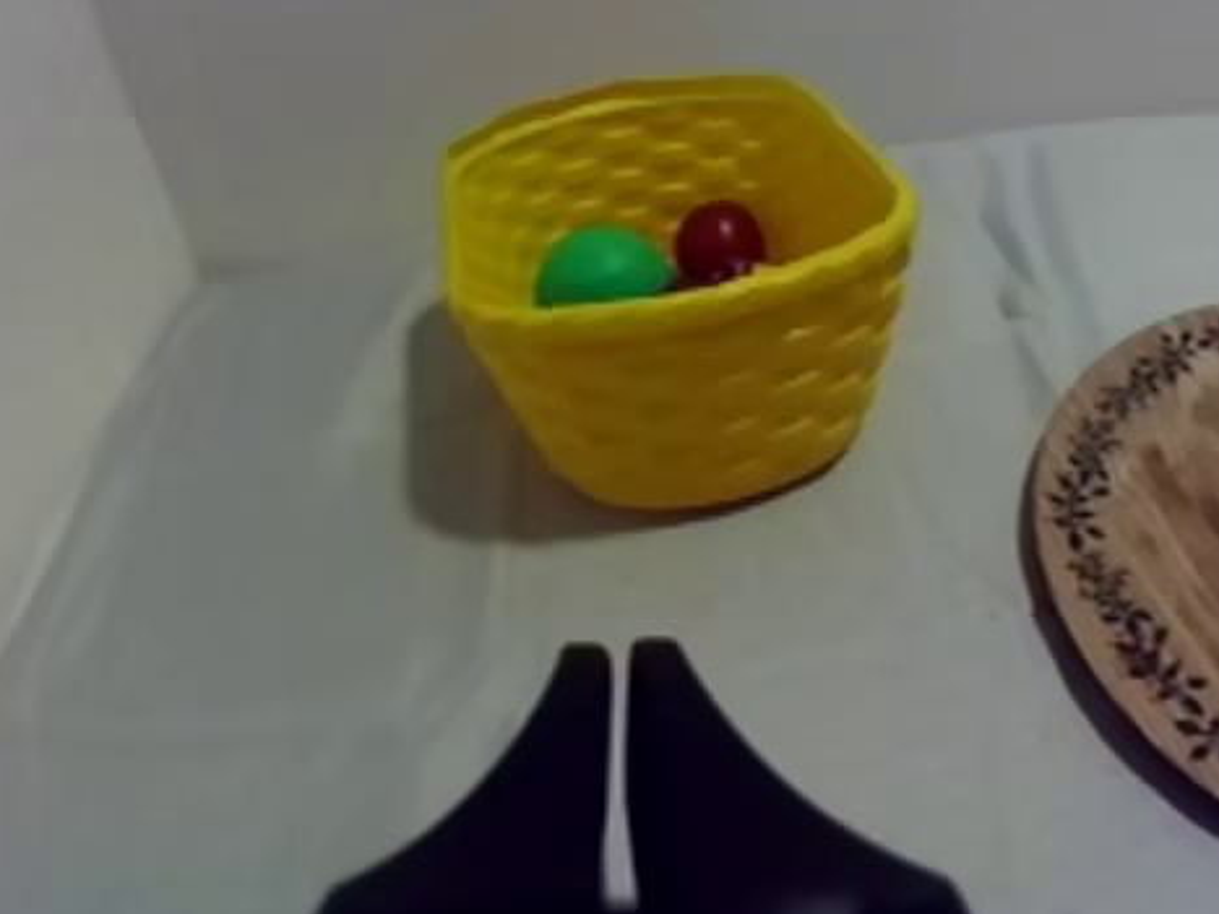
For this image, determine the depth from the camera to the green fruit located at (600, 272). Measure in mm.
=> 475mm
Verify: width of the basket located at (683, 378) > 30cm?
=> No
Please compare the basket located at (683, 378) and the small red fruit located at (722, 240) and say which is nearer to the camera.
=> The basket
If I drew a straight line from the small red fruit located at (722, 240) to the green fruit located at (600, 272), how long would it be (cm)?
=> 8.8cm
